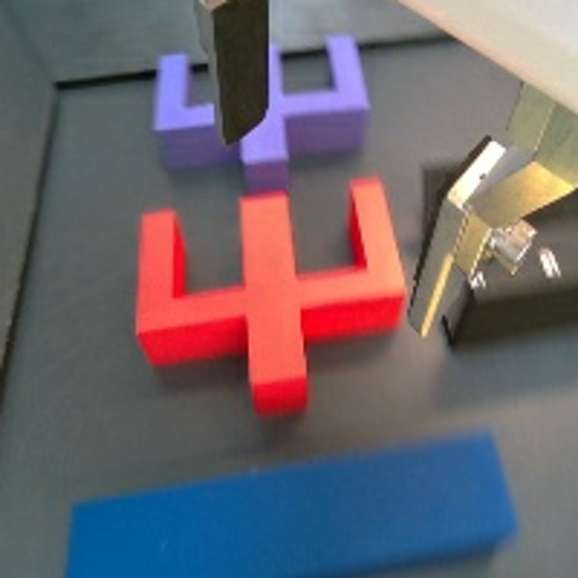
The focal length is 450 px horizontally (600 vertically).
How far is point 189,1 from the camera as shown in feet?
1.254

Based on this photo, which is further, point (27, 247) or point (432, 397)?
point (27, 247)

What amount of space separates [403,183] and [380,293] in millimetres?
103

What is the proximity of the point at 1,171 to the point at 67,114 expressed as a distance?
0.263ft

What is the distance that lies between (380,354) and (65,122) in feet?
0.963

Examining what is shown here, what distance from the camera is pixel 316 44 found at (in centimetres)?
39.6

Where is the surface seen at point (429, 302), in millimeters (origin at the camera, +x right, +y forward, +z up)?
(41, 131, -3)

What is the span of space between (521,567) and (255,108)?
209 mm

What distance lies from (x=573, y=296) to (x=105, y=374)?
27.3cm

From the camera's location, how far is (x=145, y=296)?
0.864 ft

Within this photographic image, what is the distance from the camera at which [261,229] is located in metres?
0.281

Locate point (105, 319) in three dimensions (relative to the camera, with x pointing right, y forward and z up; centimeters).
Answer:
(-11.8, 29.3, -1.5)

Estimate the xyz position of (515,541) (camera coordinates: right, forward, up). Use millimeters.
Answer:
(116, 227, -97)

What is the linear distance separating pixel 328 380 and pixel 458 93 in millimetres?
228

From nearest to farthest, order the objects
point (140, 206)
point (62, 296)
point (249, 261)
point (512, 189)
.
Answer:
point (512, 189) < point (249, 261) < point (62, 296) < point (140, 206)

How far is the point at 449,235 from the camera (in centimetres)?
11.4

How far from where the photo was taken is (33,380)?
277mm

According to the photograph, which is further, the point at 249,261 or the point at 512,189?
the point at 249,261

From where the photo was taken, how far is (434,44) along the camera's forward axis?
0.404 metres

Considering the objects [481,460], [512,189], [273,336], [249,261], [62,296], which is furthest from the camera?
[62,296]

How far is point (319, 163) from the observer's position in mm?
346

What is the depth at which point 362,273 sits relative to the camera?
264mm

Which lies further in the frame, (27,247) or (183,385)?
(27,247)
